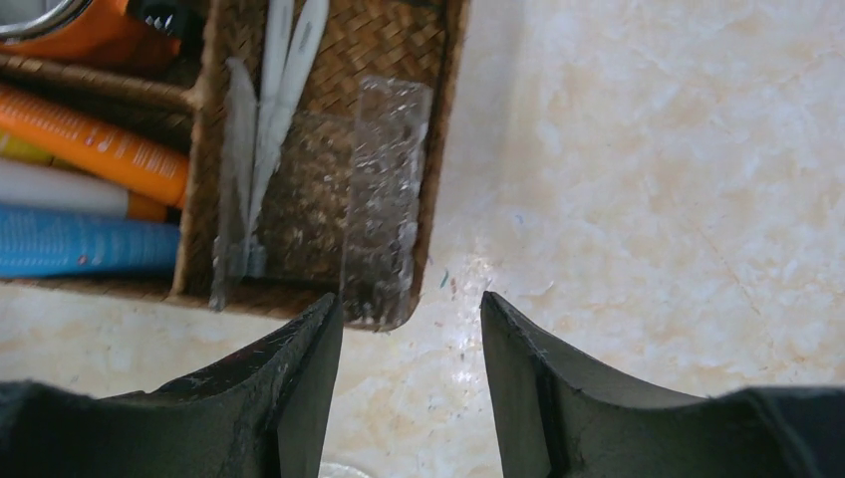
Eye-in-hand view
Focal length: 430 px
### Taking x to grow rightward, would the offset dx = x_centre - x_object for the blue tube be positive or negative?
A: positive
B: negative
A

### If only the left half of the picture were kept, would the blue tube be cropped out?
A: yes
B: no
B

